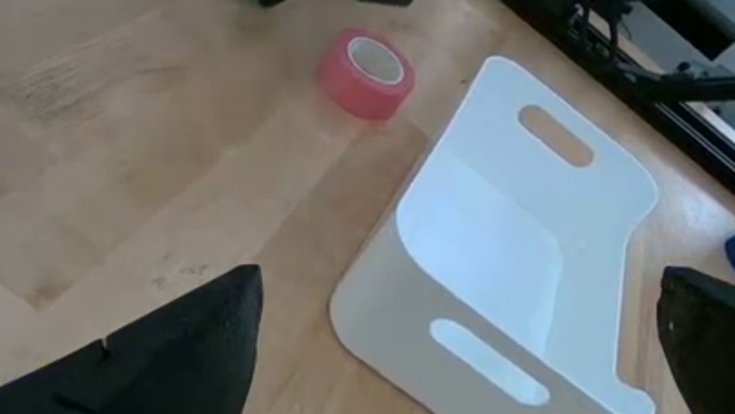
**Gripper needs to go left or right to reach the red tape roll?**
Left.

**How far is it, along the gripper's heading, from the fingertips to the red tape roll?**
28.4 cm.

